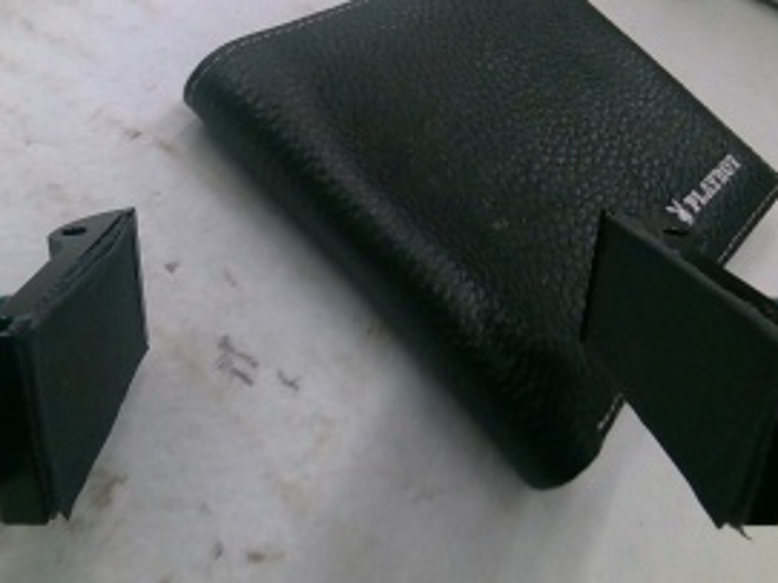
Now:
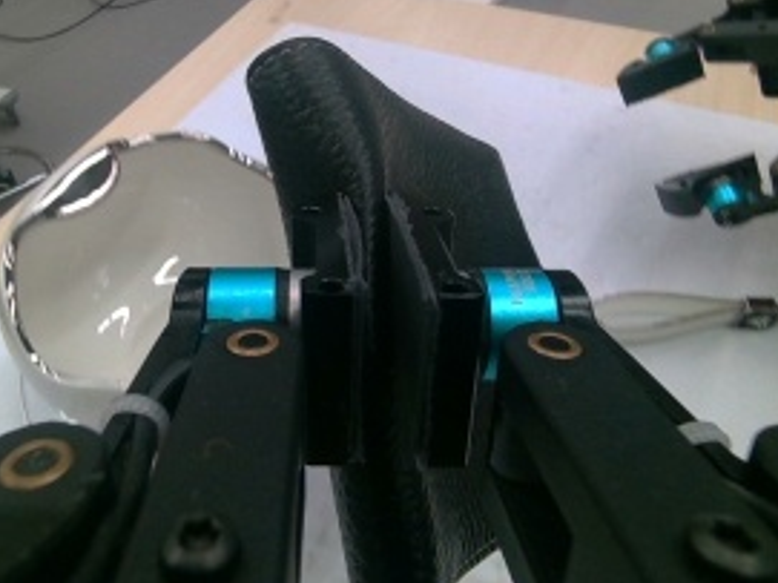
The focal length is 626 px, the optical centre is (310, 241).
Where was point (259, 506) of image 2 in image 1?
on the gripper
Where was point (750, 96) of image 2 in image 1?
out of view
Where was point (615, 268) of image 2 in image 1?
out of view
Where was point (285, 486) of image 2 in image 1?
on the gripper
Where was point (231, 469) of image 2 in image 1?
on the gripper
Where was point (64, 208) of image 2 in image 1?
out of view
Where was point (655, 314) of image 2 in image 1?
out of view
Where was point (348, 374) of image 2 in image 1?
on the gripper
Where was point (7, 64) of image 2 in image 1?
out of view
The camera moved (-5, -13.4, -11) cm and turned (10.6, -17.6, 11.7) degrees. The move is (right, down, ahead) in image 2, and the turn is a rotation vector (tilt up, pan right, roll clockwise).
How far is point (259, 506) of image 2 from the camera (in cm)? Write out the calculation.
Same point in image 1: it moves with the camera, so can't triangulate
Depth ≈ 5.2 cm
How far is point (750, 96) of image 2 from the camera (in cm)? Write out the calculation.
Same point in image 1: out of view, so can't triangulate
Depth ≈ 41.6 cm
